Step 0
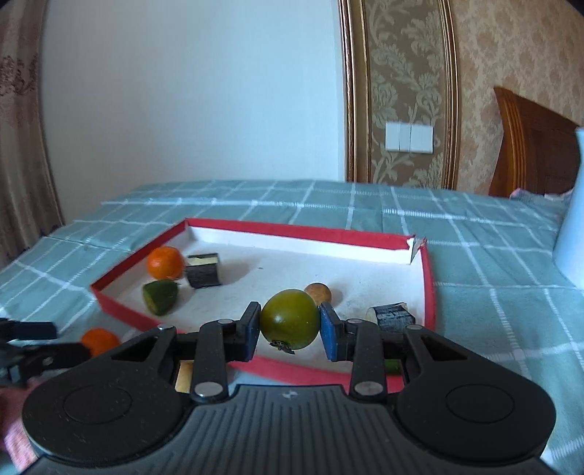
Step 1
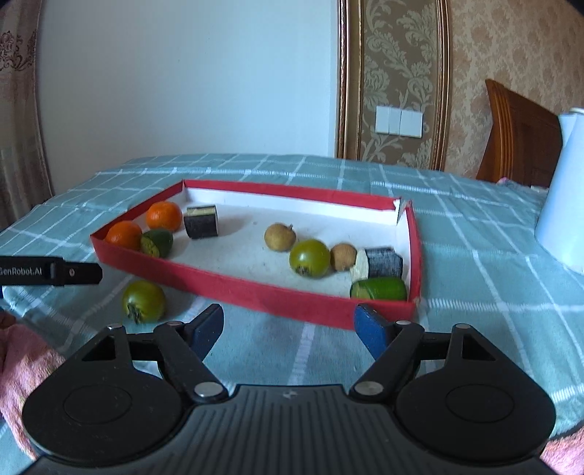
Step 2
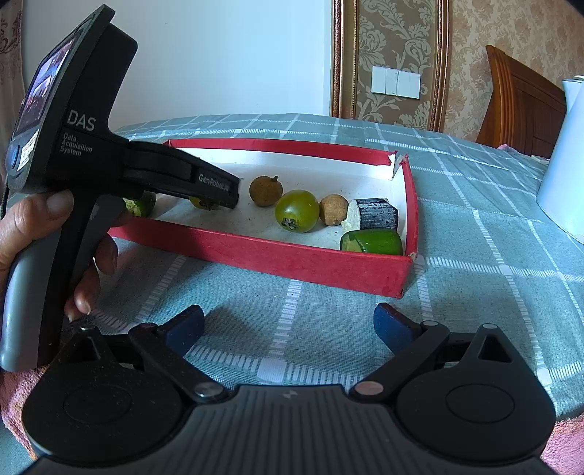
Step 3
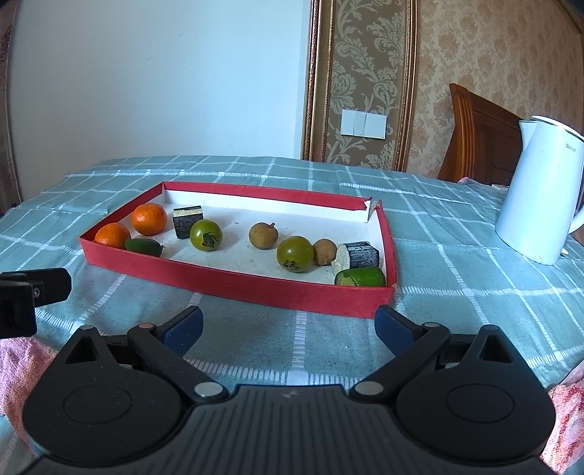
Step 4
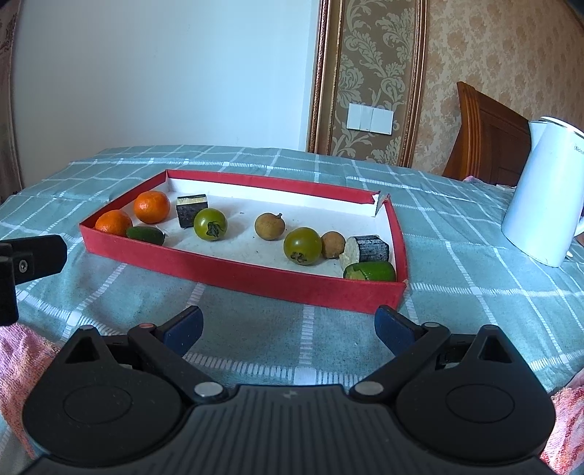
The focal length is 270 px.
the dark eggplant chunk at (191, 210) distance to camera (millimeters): 276
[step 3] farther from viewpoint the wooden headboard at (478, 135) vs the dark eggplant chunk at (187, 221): wooden headboard
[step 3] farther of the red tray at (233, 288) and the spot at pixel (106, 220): spot at pixel (106, 220)
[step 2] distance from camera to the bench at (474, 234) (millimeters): 223
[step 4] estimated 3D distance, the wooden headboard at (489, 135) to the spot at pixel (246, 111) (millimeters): 998
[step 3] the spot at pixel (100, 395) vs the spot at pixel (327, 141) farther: spot at pixel (327, 141)
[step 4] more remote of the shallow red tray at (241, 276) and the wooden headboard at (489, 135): wooden headboard
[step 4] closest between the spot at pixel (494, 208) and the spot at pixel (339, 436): spot at pixel (339, 436)
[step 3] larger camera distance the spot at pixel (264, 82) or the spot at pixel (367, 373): spot at pixel (264, 82)
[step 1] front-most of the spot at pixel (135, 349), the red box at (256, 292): spot at pixel (135, 349)
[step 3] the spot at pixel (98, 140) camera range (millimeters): 766
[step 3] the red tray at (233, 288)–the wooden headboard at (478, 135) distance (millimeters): 1180
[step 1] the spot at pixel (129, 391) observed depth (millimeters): 49
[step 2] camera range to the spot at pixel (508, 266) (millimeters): 185
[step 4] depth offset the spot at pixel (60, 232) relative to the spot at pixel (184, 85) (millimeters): -488
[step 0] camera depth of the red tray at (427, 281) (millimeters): 220
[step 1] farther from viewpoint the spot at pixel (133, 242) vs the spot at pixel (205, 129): spot at pixel (205, 129)
